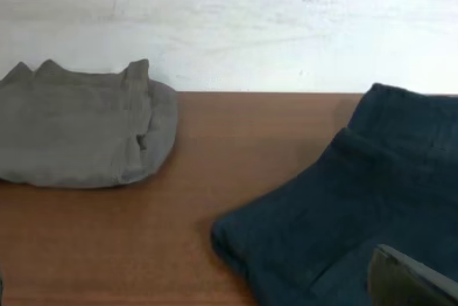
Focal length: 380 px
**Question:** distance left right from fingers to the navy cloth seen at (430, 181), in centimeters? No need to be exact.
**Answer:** 26 cm right

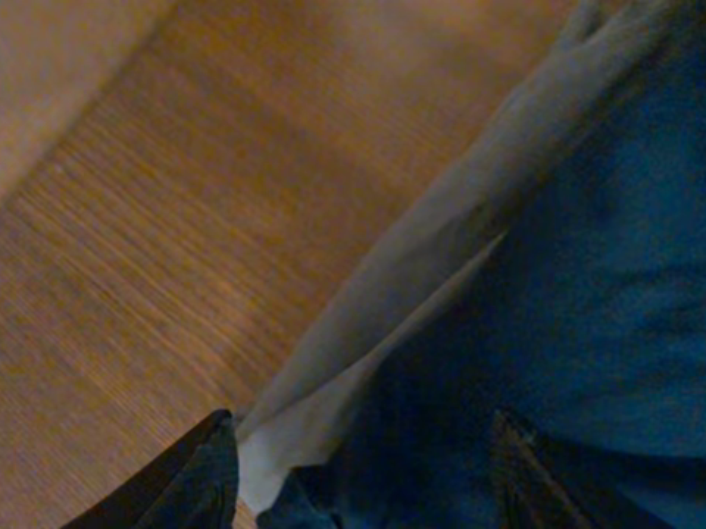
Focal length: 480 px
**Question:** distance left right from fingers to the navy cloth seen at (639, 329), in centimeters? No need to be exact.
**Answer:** 10 cm right

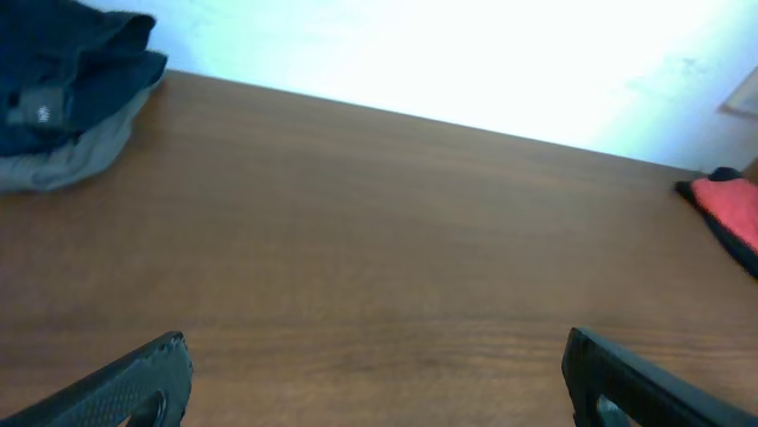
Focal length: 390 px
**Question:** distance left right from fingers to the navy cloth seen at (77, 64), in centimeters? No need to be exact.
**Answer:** 27 cm left

